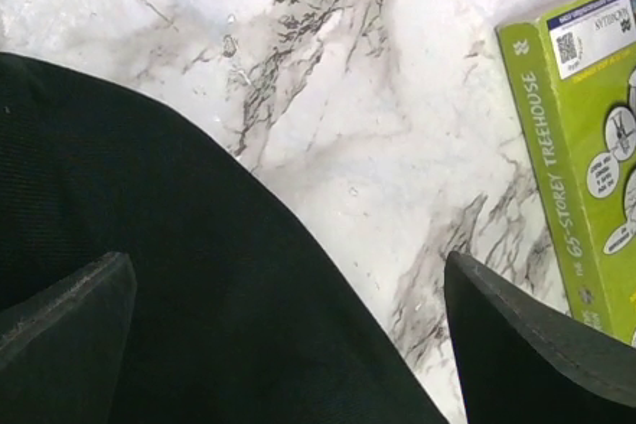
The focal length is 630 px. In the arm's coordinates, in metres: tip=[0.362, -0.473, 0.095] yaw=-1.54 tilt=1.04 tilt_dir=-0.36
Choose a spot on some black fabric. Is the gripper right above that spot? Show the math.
Black fabric: at (18, 196)
Where the gripper would land: (206, 256)
Error right in the image ~ -0.056 m
Error up in the image ~ 0.017 m
Image right, in the arm's axes = (cos(yaw), sin(yaw)) = (cos(-1.54), sin(-1.54)) = (0.031, -1.000)
Image up, in the arm's axes = (-sin(yaw), cos(yaw)) = (1.000, 0.031)
Move = error right * image right + error up * image up = -0.056 * (0.031, -1.000) + 0.017 * (1.000, 0.031) = (0.015, 0.057) m
Goal = tip + move = (0.362, -0.473) + (0.015, 0.057) = (0.377, -0.416) m
Distance to move = sqrt(0.015**2 + 0.057**2) = 0.059 m
Lined up (within 0.02 m)? 0.059 >= 0.02, so no
